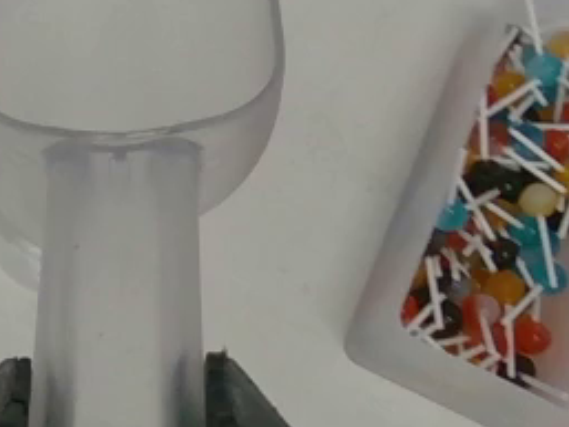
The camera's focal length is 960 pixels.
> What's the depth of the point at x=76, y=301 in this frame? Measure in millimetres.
Close to 132 mm.
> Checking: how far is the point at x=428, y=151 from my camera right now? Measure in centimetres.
Roughly 42.5 cm.
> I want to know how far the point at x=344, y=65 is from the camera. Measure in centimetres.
44.5 cm from the camera.
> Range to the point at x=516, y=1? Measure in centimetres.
Roughly 41.8 cm from the viewpoint.
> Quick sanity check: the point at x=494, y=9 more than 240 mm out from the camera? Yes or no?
yes
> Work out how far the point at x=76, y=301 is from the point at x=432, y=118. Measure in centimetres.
Around 32.8 cm.
